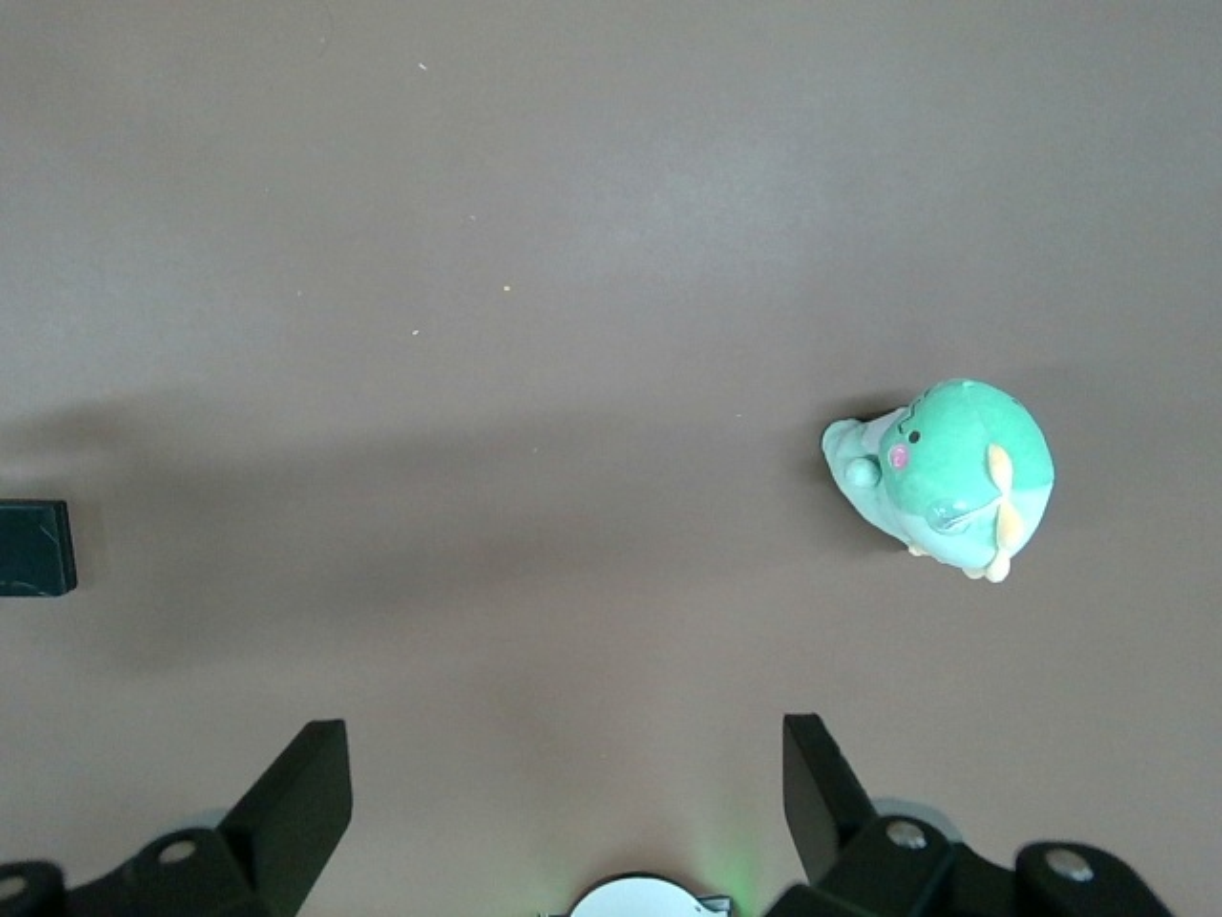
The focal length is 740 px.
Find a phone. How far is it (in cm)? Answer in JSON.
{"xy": [35, 551], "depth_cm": 62.5}
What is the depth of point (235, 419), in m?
0.62
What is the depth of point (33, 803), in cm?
69.7
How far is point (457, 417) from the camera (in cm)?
61.9
